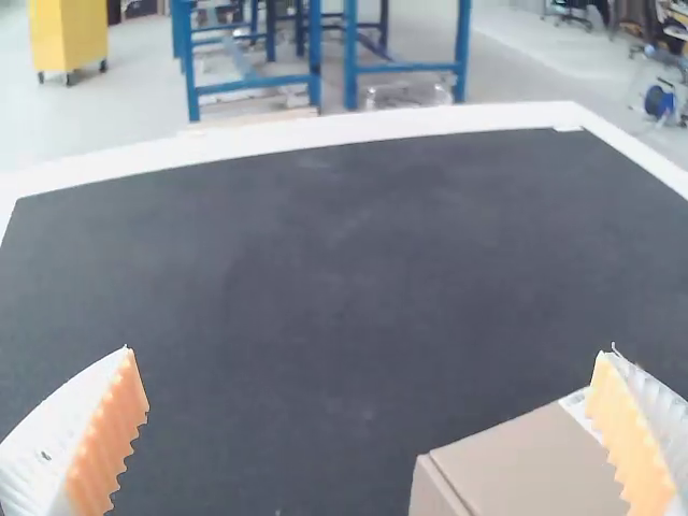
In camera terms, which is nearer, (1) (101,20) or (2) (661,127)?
(2) (661,127)

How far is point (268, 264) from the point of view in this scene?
62.9 centimetres

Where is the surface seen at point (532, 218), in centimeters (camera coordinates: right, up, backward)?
(20.7, 6.4, -73.5)

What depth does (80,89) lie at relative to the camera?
4056 millimetres

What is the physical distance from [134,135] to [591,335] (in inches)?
123.44

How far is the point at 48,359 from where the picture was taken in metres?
0.481

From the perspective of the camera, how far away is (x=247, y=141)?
927 mm

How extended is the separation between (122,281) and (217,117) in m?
2.849

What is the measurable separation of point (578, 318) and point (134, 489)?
17.36 inches

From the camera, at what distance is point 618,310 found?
57.7 centimetres

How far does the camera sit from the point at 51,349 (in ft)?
1.613

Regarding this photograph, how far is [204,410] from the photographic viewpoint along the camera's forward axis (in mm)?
449

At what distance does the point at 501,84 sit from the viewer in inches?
159.23

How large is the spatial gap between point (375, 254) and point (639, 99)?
4.334 m

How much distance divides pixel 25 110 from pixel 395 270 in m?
4.325

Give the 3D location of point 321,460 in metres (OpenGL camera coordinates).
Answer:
(-0.036, -0.141, -0.415)

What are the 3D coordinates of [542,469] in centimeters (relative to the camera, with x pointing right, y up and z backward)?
(9.7, -11.3, -30.6)

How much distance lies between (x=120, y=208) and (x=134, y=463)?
43.7 centimetres

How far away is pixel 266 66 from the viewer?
163.96 inches

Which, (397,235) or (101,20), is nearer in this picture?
(397,235)

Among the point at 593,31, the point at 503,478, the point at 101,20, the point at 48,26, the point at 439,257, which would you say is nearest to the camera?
the point at 503,478

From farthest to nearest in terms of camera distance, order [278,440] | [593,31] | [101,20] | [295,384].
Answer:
[593,31] → [101,20] → [295,384] → [278,440]

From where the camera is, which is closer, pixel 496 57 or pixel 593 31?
pixel 496 57
